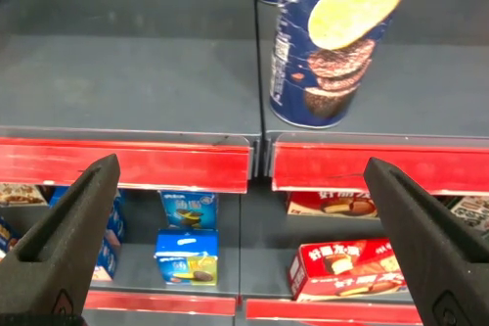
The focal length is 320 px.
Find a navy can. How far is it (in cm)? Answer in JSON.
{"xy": [331, 29], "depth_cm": 20.6}
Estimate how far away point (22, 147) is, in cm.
27.7
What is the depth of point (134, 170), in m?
0.284
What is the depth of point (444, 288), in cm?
8.1
